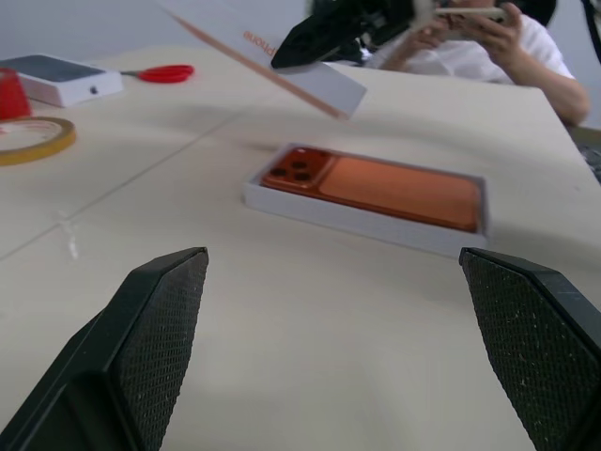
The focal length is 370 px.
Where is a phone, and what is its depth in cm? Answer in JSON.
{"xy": [418, 194], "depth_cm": 26.7}
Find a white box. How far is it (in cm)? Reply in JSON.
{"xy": [433, 239], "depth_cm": 24.1}
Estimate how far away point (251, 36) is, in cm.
26.7
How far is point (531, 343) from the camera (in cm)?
7.2
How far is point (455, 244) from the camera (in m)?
0.237
